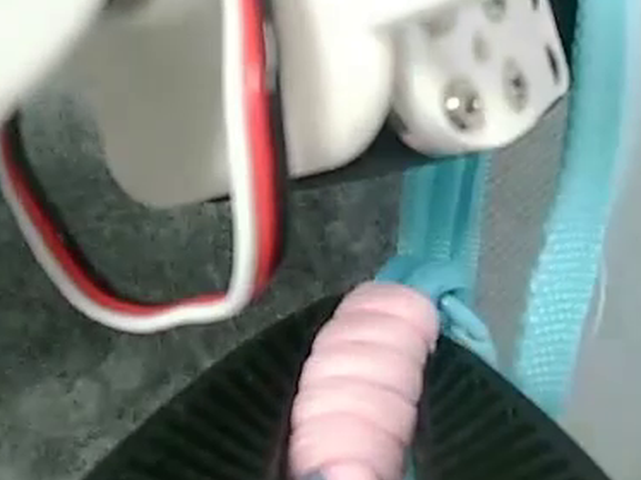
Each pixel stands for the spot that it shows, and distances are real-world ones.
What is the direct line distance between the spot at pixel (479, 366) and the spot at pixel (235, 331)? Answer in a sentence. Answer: The direct distance between the spot at pixel (479, 366) and the spot at pixel (235, 331) works out to 116 mm.
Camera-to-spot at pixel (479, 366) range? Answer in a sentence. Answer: Judging by eye, the spot at pixel (479, 366) is 115 mm from the camera.
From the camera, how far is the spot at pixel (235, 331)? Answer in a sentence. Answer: Seen from the camera, the spot at pixel (235, 331) lies at a depth of 221 mm.
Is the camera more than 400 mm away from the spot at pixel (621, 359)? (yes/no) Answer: No
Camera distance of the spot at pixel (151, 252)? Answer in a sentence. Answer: In this image, the depth of the spot at pixel (151, 252) is roughly 220 mm.
